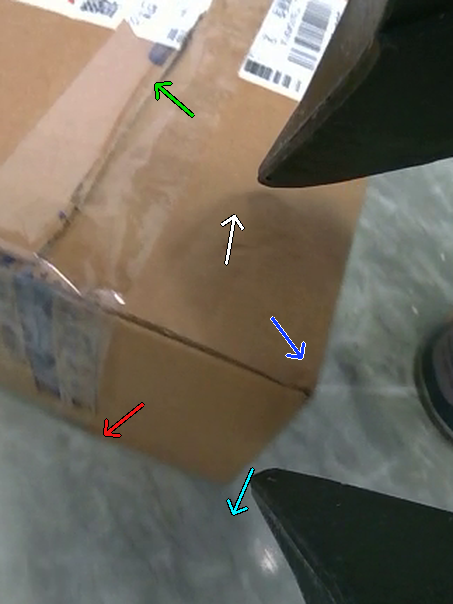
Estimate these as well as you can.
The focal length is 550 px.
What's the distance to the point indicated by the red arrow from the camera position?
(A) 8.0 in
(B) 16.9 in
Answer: A
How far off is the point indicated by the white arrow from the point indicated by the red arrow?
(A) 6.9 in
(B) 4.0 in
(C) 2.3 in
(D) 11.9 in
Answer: B
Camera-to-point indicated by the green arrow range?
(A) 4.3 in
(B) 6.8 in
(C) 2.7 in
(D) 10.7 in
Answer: B
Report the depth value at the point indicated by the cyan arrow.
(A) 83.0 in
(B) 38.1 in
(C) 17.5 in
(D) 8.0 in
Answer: D
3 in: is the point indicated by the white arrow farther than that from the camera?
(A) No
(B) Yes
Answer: B
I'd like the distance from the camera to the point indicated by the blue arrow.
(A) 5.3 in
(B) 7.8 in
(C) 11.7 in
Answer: A
